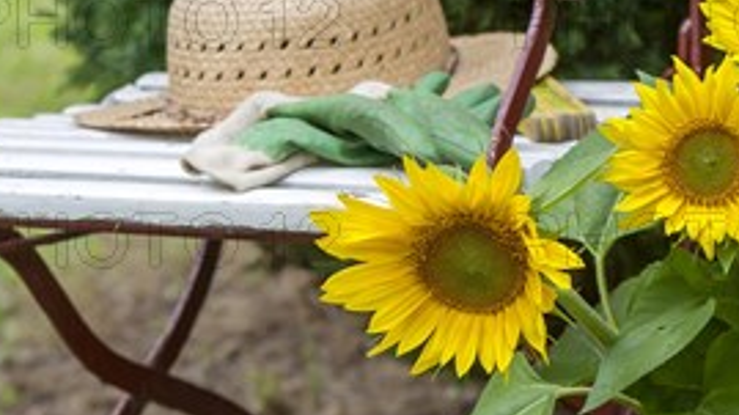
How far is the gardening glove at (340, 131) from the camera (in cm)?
218.6
